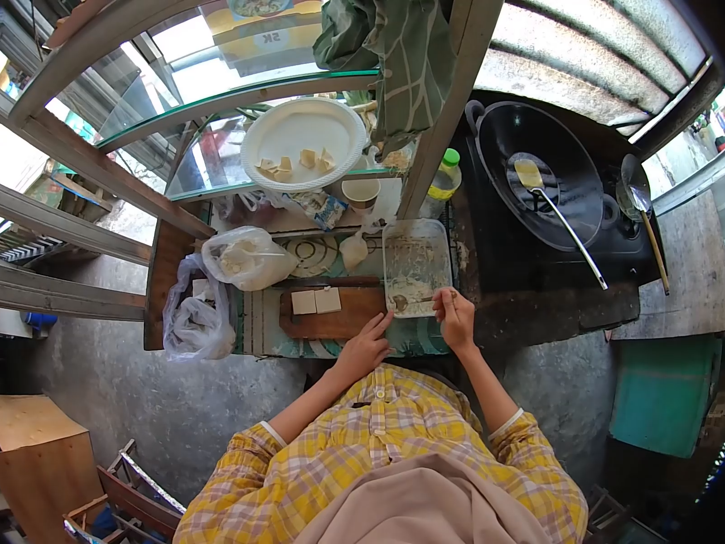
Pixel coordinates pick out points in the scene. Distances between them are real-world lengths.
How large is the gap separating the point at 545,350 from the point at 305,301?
152.3cm

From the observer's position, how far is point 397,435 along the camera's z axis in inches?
10.51

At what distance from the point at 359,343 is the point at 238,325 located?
29.9 cm

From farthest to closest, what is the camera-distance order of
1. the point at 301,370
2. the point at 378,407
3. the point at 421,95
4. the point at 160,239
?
the point at 301,370, the point at 160,239, the point at 378,407, the point at 421,95

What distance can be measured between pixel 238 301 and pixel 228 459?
1.285 ft

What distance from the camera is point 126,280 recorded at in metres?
1.379

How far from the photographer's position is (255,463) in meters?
0.283

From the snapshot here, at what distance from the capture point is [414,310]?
1.933 ft

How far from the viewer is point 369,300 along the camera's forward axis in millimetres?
602

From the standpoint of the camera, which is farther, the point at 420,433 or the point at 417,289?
the point at 417,289

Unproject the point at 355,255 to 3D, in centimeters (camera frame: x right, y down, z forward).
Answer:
(-1.6, -3.5, 60.7)

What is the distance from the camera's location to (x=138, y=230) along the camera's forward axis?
1.434m

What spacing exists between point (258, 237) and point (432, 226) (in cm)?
36.1

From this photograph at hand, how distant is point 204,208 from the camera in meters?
0.652

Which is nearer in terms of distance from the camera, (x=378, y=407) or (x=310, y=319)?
(x=378, y=407)

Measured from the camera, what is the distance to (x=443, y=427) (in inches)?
10.85

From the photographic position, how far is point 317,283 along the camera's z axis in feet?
1.992

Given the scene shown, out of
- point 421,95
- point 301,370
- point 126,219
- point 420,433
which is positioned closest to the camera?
point 421,95

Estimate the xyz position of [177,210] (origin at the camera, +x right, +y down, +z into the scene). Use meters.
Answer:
(-0.340, -0.115, 0.424)

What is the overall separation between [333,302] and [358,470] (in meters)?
0.407

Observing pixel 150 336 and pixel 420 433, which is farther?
pixel 150 336

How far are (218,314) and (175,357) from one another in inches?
5.14

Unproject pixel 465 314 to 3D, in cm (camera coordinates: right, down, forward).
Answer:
(16.8, 6.9, 42.8)
